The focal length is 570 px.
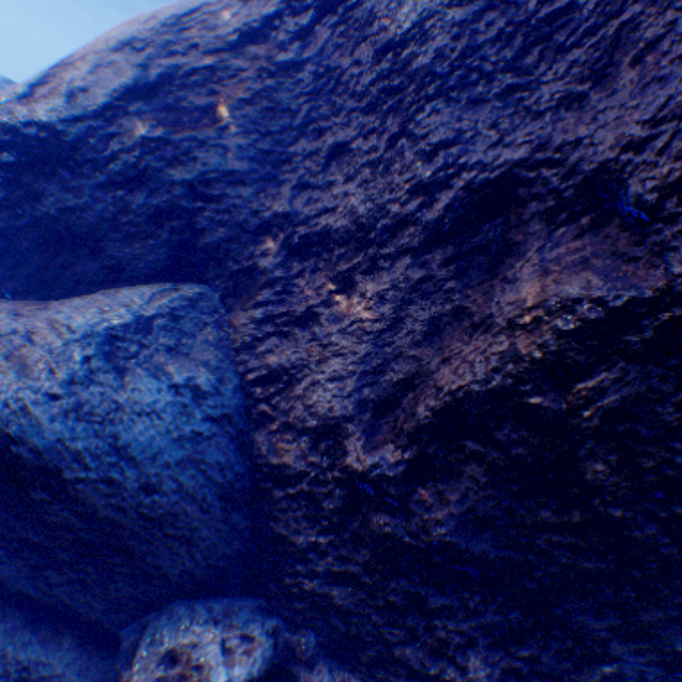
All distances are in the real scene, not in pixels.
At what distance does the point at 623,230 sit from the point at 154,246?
3038 millimetres

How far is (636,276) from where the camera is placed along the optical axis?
7.56 ft

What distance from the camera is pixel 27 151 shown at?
159 inches

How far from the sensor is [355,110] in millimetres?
3689

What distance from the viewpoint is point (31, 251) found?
14.4ft

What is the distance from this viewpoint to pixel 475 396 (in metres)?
2.75

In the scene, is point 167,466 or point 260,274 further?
point 260,274

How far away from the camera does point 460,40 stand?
321 centimetres

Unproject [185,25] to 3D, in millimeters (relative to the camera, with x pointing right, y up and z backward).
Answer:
(-1120, 2293, -4157)

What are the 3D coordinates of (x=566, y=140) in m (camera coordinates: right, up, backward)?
(1.09, 0.97, -2.68)

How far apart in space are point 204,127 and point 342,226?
4.15 feet

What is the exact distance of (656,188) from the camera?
2171 millimetres

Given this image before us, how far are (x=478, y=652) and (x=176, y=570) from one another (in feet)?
5.94

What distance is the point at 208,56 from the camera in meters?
4.04

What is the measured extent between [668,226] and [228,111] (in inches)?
117

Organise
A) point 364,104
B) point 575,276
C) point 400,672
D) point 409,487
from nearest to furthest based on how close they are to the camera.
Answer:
point 575,276, point 409,487, point 400,672, point 364,104

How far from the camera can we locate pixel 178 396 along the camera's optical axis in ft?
11.6

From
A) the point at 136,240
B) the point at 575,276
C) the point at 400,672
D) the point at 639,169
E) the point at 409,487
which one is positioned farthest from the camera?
the point at 136,240

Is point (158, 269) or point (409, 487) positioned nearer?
point (409, 487)

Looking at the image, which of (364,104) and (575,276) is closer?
(575,276)

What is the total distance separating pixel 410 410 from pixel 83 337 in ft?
6.60

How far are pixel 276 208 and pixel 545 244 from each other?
1.91 m

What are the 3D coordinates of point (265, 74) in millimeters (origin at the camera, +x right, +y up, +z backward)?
(-512, 1855, -3950)
